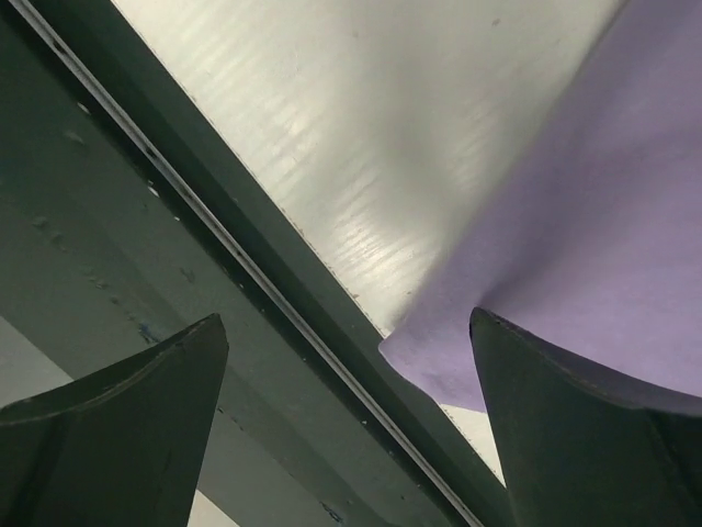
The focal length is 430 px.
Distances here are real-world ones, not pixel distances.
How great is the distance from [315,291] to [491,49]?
0.391 ft

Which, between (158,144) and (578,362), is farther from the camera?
(158,144)

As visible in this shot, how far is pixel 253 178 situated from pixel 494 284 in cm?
10.7

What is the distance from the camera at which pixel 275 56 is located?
151 mm

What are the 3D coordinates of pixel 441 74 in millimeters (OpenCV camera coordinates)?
(32, -67, 147)

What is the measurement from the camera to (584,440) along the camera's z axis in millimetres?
77

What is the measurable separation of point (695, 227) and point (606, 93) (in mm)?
61

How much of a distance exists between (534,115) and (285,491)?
0.242 meters

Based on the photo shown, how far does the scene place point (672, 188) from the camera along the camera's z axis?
0.488 feet

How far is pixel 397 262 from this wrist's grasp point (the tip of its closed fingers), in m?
0.046

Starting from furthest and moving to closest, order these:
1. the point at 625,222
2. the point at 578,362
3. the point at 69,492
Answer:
the point at 625,222, the point at 578,362, the point at 69,492

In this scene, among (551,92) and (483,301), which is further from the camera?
(483,301)

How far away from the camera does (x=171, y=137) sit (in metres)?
0.172

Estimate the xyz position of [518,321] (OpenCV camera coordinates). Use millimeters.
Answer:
(70, 21, 178)

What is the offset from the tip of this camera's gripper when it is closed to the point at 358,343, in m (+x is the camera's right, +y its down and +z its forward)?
(0.005, 0.018, 0.060)

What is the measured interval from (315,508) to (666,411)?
9.79 inches

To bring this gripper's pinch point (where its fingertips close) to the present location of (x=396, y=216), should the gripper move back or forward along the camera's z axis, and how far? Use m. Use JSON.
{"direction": "forward", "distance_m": 0.025}

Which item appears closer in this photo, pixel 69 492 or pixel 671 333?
pixel 69 492

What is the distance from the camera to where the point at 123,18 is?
0.153m

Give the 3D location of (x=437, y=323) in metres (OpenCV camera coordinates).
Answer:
(0.038, 0.023, 0.186)

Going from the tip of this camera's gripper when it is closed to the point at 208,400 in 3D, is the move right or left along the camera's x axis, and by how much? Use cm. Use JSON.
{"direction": "left", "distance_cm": 4.1}

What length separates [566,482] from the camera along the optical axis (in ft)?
0.276

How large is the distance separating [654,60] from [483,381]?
115mm

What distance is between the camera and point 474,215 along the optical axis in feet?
0.550

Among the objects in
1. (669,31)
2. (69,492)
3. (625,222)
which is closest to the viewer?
(69,492)

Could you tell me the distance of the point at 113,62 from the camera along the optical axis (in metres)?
0.161

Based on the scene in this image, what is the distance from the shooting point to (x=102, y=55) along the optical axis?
16.1cm
